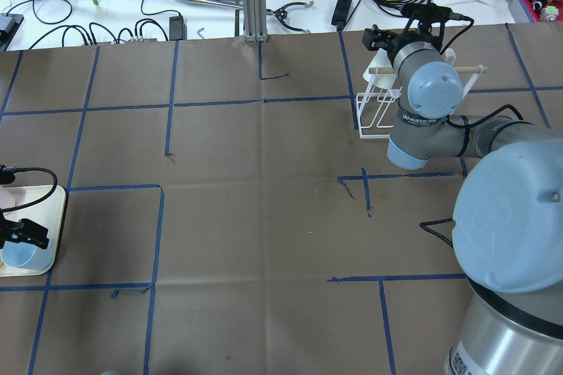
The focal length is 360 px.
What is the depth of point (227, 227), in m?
0.839
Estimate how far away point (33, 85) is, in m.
1.053
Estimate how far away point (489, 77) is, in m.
0.974
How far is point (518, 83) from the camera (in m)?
0.961
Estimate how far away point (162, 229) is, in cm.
84.6
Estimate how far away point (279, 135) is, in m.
0.937
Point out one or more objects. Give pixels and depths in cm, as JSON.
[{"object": "black power adapter", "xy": [178, 28], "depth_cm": 120.0}, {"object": "aluminium frame post", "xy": [254, 11], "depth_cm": 97.2}]
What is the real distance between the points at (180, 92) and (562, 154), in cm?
89.2
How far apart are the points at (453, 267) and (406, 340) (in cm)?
19.0
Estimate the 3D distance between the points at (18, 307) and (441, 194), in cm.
98.2
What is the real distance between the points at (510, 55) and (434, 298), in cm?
71.5
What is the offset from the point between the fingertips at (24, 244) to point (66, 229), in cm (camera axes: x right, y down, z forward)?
0.9, -1.2, 14.5
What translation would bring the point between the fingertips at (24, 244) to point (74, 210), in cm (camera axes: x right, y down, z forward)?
1.9, -5.6, 15.8
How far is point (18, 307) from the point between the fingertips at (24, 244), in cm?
17.8
